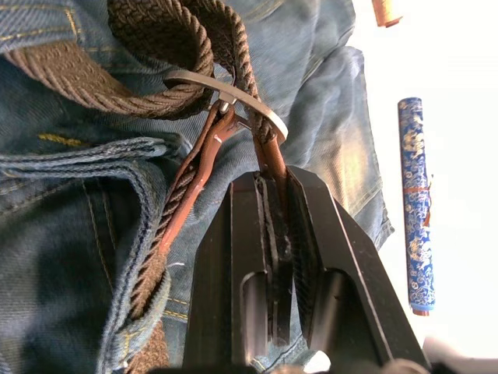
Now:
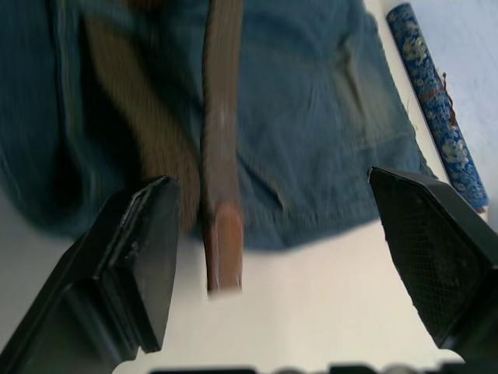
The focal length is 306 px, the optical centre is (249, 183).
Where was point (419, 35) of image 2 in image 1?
[421, 131]
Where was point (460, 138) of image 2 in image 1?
[428, 240]
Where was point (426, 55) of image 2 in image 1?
[422, 152]
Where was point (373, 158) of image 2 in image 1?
hidden
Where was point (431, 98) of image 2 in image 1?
[414, 193]
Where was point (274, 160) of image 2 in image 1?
hidden
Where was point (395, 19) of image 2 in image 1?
[405, 107]
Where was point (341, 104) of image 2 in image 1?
hidden
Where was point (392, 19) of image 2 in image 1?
[403, 106]
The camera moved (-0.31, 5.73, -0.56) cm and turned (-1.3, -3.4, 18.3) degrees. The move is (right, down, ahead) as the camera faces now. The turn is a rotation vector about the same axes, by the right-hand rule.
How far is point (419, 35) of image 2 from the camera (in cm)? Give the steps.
Same point in image 1: (421, 131)
Lens distortion: small
Without the rotation = (421, 131) rotated by (1.3, 3.4, -18.3) degrees = (419, 66)
Parallax in y = 66 - 35 = 31 px
Pixels from centre = 66 - 183 = -117 px
Depth = (focal length * move down - pixels from centre * move ahead) / parallax = (306 * 5.73 - (-117) * (-0.56)) / 31 = (1753.38 - 65.52) / 31 = 1687.86 / 31 = 54.4 cm
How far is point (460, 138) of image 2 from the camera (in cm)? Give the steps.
Same point in image 1: (428, 240)
Lens distortion: small
Without the rotation = (428, 240) rotated by (1.3, 3.4, -18.3) degrees = (461, 171)
Parallax in y = 171 - 138 = 33 px
Pixels from centre = 171 - 183 = -12 px
Depth = (focal length * move down - pixels from centre * move ahead) / parallax = (306 * 5.73 - (-12) * (-0.56)) / 33 = (1753.38 - 6.72) / 33 = 1746.66 / 33 = 52.9 cm
